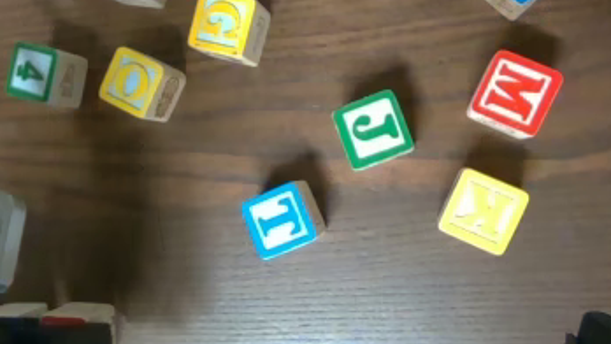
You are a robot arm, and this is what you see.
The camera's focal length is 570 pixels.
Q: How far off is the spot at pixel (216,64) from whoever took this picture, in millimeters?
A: roughly 313 mm
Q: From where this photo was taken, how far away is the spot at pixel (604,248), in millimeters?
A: roughly 275 mm
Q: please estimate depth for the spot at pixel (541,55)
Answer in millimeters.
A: roughly 279 mm
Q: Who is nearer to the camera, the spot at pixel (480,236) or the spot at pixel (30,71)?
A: the spot at pixel (480,236)
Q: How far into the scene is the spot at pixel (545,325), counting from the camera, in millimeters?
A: roughly 280 mm
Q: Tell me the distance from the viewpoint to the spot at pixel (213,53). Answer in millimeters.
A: roughly 291 mm
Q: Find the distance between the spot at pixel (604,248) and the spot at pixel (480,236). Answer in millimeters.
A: roughly 65 mm
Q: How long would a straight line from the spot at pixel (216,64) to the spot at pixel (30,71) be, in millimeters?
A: roughly 103 mm
